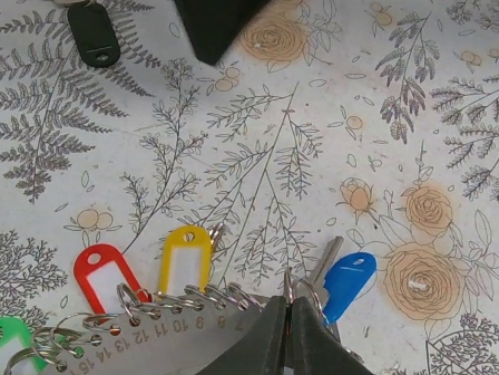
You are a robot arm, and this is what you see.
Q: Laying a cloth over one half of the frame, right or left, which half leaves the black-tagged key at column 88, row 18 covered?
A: Left.
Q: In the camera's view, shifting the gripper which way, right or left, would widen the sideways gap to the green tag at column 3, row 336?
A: Right.
